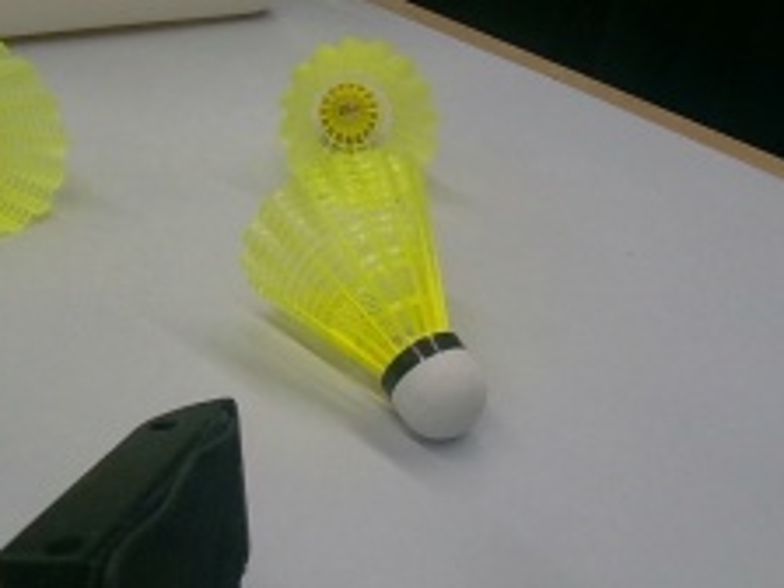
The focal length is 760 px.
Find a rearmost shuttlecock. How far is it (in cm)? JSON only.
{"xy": [358, 99], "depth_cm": 30.8}
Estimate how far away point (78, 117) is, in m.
0.333
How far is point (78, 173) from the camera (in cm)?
29.7
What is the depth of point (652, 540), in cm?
20.9
